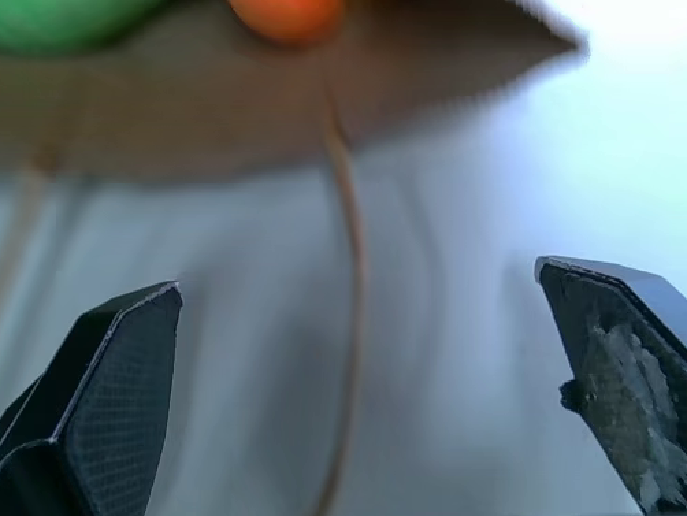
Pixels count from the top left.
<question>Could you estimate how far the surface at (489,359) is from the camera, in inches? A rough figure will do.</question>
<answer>4in or so.</answer>
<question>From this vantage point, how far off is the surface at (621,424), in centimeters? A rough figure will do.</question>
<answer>The surface at (621,424) sits about 8cm away.</answer>
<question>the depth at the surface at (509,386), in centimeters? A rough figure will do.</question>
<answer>It's roughly 11cm from the lens.</answer>
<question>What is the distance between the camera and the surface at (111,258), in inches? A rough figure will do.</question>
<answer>5in.</answer>
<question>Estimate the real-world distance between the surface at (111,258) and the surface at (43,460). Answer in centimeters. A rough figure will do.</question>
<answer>My estimate is 7cm.</answer>
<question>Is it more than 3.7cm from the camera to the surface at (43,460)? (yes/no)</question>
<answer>yes</answer>
